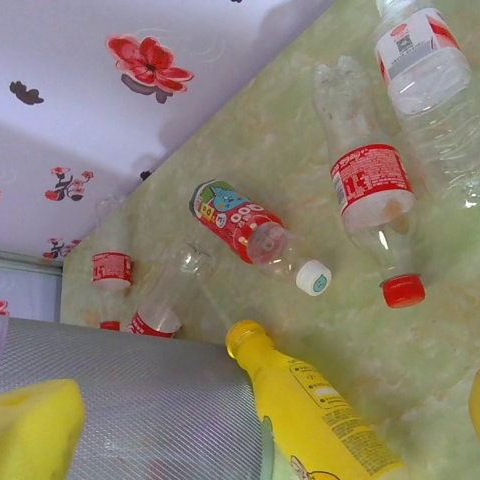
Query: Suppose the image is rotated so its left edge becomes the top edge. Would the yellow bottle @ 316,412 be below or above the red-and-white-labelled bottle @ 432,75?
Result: Above
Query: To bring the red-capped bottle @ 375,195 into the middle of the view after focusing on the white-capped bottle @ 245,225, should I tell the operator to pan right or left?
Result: Right
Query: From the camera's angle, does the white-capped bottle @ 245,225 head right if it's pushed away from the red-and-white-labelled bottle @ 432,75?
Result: No
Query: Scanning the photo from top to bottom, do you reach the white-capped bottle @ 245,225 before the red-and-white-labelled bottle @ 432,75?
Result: No
